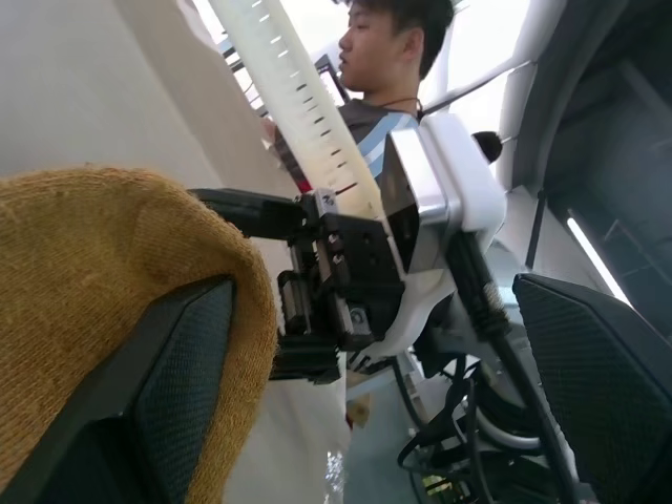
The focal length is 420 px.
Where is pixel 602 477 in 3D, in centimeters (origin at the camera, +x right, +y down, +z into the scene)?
(4.4, 3.7, 6.8)

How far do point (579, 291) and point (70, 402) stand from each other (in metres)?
0.088

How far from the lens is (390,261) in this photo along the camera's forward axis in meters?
0.170

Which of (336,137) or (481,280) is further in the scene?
(336,137)

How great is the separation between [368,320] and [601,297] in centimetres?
10.1

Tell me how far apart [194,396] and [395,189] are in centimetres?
9.4

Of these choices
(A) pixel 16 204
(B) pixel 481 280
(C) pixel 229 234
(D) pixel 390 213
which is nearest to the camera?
(A) pixel 16 204

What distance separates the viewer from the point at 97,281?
8.7 centimetres

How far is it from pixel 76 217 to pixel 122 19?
276mm

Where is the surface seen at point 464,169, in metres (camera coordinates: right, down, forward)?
(0.038, -0.025, 0.122)

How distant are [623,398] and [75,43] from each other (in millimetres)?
268

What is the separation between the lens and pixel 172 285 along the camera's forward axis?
9.7 centimetres

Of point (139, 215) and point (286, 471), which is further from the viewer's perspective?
point (286, 471)

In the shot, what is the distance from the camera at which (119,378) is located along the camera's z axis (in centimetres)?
6.1

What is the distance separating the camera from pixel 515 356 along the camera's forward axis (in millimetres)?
115

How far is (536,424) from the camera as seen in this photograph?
125mm

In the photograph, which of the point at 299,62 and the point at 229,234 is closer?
the point at 229,234

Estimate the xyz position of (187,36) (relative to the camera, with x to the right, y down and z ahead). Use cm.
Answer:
(-16.1, -23.9, 44.8)

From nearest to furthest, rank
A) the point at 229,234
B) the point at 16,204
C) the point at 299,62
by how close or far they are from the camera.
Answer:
the point at 16,204 < the point at 229,234 < the point at 299,62

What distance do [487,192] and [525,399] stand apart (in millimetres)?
60

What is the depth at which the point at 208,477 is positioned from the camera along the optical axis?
0.082 m

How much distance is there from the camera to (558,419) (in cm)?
8.0

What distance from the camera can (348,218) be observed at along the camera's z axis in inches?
6.94
